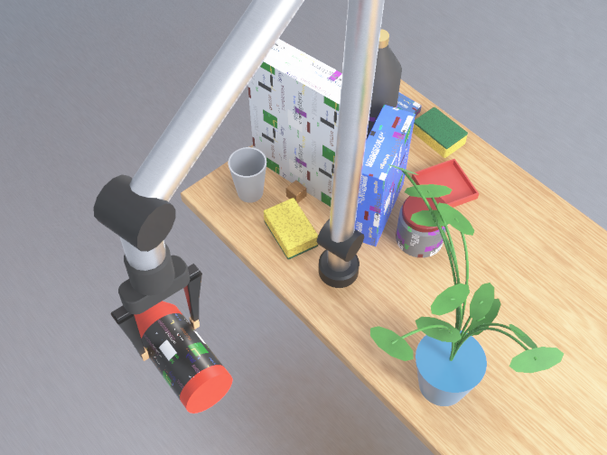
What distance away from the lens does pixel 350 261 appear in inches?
54.36

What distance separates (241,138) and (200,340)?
170.7 cm

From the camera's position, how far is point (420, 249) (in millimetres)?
1417

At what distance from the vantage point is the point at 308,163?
1.454 m

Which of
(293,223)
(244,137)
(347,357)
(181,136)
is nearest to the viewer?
(181,136)

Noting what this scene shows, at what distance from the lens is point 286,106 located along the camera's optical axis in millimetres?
1368

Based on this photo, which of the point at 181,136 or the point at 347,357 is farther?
the point at 347,357

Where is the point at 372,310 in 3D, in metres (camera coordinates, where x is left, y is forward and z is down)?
(-0.121, 1.387, 0.145)

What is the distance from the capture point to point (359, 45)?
972 mm

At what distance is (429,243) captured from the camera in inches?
55.16

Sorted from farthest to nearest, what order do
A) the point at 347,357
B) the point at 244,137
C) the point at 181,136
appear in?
the point at 244,137 → the point at 347,357 → the point at 181,136

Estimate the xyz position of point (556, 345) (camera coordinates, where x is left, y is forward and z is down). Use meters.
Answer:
(-0.429, 1.348, 0.200)

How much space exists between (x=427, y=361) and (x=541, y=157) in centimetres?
151.3

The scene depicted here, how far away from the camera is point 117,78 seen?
9.089ft

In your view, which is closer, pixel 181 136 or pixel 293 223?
pixel 181 136

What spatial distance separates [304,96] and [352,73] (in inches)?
12.11

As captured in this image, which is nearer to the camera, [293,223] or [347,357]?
[347,357]

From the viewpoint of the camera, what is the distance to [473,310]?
110.2cm

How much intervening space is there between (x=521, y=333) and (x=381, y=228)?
1.494 ft

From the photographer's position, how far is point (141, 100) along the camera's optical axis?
2.708m

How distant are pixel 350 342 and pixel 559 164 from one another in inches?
57.23

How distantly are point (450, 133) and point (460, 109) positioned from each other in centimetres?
115.1

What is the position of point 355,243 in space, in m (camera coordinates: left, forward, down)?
(-0.087, 1.318, 0.026)
